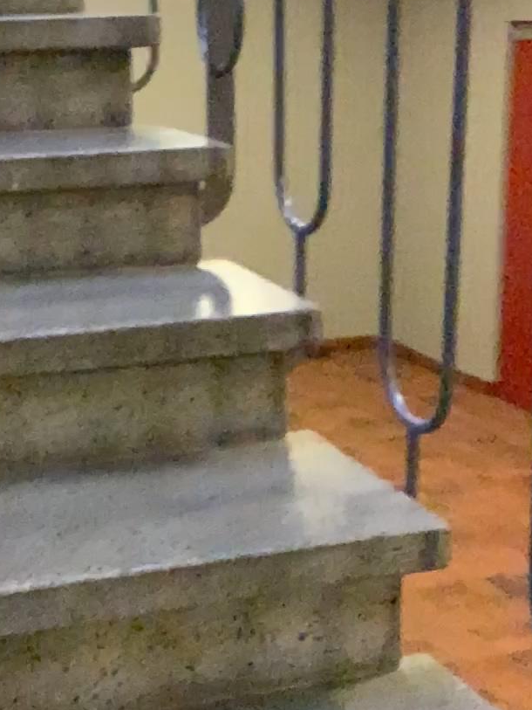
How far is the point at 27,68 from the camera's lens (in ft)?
6.80

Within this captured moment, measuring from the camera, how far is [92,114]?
2.07 metres

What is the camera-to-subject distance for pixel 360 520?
4.73ft

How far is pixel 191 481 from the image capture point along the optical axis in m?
1.56

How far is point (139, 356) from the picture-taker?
161 centimetres

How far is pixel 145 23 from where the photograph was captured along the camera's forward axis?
211cm

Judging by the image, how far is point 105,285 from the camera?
70.3 inches

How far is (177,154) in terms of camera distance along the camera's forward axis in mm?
1872

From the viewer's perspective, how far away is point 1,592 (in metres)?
1.29
